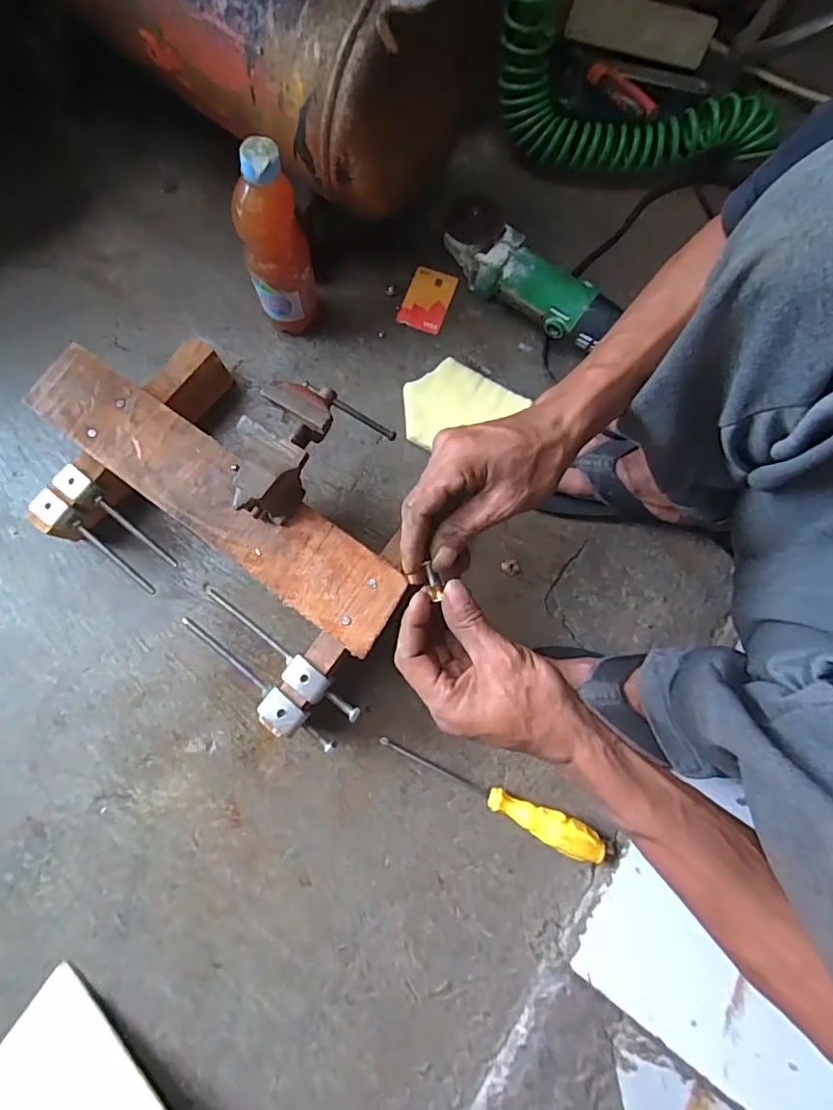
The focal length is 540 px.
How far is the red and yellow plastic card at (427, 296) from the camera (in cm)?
66.8
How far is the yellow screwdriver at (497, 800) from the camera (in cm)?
52.0
